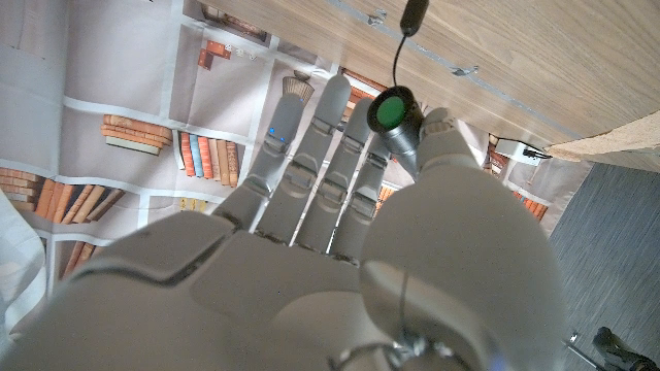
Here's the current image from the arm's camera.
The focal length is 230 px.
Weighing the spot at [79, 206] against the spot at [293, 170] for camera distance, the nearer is the spot at [293, 170].
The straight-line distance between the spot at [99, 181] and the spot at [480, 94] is 32.6 inches.
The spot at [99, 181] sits 20.3 inches from the camera.
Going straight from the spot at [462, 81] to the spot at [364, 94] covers 10.2 inches.
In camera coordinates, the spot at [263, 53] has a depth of 20.6 inches.
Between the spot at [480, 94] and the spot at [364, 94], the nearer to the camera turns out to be the spot at [480, 94].
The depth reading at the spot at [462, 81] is 16.1 inches.
